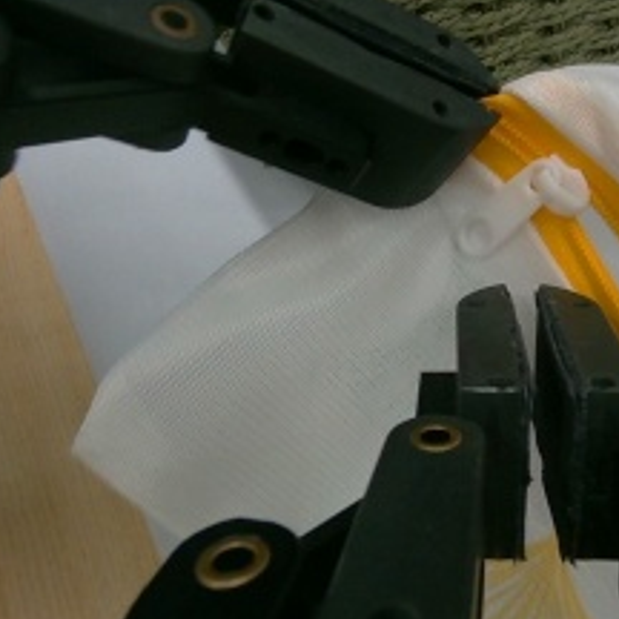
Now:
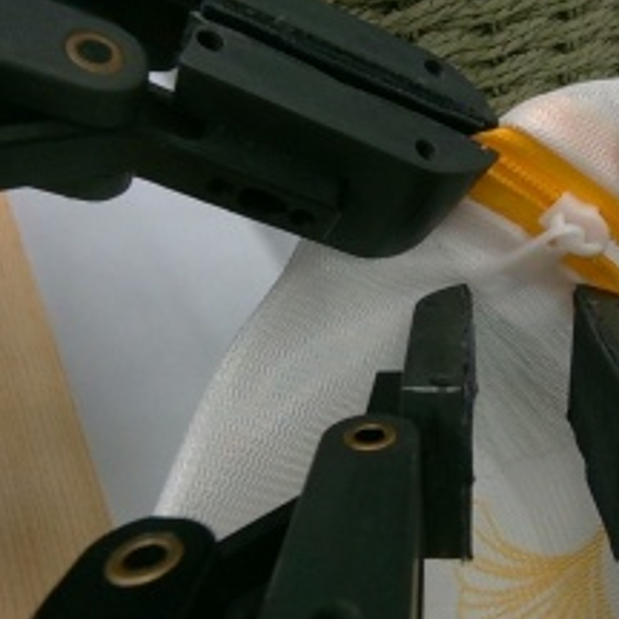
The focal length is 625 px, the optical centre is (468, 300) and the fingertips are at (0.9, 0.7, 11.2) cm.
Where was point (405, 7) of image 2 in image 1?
out of view
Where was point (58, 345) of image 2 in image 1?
[74, 323]
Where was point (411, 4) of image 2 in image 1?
out of view
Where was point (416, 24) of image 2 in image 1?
[416, 3]
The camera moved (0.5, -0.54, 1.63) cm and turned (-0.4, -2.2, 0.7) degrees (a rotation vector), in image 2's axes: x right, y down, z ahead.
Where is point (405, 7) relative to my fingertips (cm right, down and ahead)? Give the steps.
Match in image 1: out of view, so can't triangulate
Estimated depth ≈ 15.7 cm
Right of the camera = (x - centre x) × depth / focal length = (405 - 468) × 15.7 / 625 = -1.6 cm
Down from the camera = (y - centre y) × depth / focal length = (7 - 300) × 15.7 / 625 = -7.4 cm
Offset = (right, down, depth) - fingertips = (-1.6, -7.4, 15.7) - (0.9, 0.7, 11.2) = (-2.5, -8.1, 4.5) cm
Between the fingers? no
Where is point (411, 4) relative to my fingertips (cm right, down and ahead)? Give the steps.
Match in image 1: out of view, so can't triangulate
Estimated depth ≈ 15.7 cm
Right of the camera = (x - centre x) × depth / focal length = (411 - 468) × 15.7 / 625 = -1.4 cm
Down from the camera = (y - centre y) × depth / focal length = (4 - 300) × 15.7 / 625 = -7.4 cm
Offset = (right, down, depth) - fingertips = (-1.4, -7.4, 15.7) - (0.9, 0.7, 11.2) = (-2.3, -8.1, 4.5) cm
Between the fingers? no
